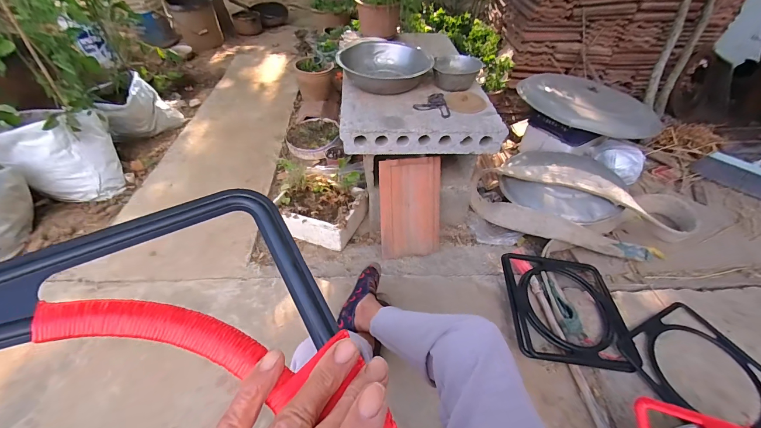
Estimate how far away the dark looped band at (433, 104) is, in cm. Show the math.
Edge pixels: (413, 105), (450, 115)
Real size: about 12.6 cm
Size in the image = sqrt((450 - 413)^2 + (115 - 105)^2) = 38 px
Focal length: about 330 px
Depth = focal length * real size / size in the image = 330 * 12.6 / 38 = 109.4 cm
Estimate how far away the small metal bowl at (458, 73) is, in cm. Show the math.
Edge pixels: (432, 67), (483, 67)
Real size: about 17.9 cm
Size in the image = 483 - 432 = 51 px
Depth = focal length * real size / size in the image = 330 * 17.9 / 51 = 115.8 cm
